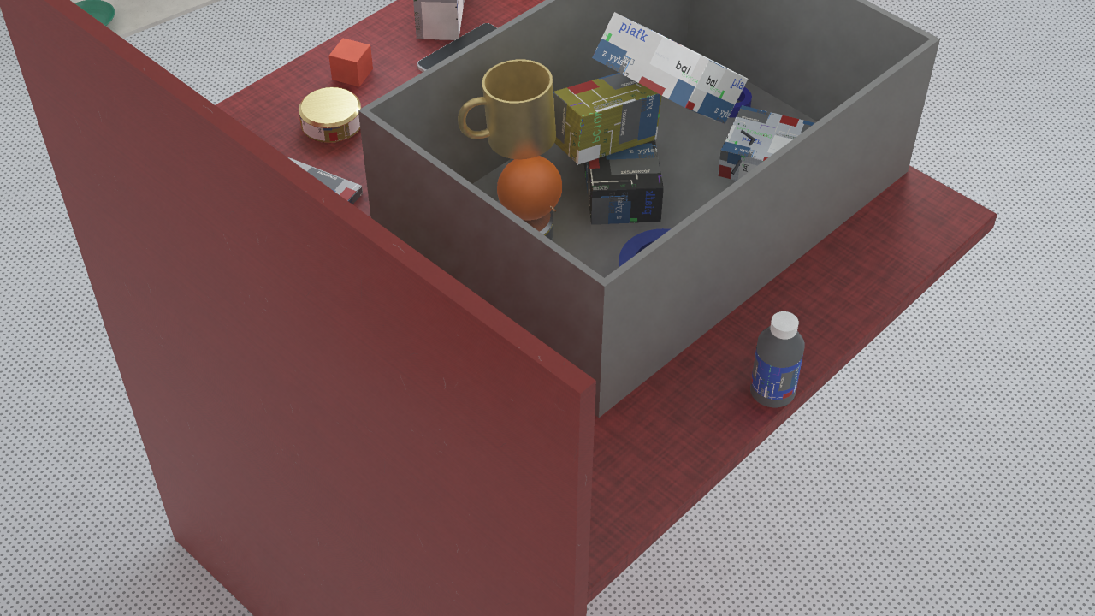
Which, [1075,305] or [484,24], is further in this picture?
[1075,305]

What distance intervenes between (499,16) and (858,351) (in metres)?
0.787

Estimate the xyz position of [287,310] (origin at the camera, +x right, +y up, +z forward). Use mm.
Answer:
(-287, -2, 1628)

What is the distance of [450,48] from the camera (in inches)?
84.83

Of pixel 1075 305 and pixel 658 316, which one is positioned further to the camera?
pixel 1075 305

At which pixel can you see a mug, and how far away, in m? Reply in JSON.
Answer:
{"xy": [518, 119], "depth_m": 1.779}

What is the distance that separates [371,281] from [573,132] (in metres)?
0.508

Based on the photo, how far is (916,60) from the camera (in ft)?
5.936

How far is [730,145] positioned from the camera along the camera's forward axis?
1.948m

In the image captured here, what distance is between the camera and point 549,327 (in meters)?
1.673

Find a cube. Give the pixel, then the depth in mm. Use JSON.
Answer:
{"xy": [351, 62], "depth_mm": 2078}

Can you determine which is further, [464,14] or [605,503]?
[464,14]

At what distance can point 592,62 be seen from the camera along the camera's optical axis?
201.6 centimetres

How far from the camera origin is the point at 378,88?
2.105 metres

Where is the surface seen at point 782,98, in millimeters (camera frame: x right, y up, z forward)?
(331, 295, 2080)

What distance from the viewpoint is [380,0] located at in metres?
3.644

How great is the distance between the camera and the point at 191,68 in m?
3.460

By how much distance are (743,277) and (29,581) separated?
4.690 ft

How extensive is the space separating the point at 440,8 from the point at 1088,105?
186.3 cm
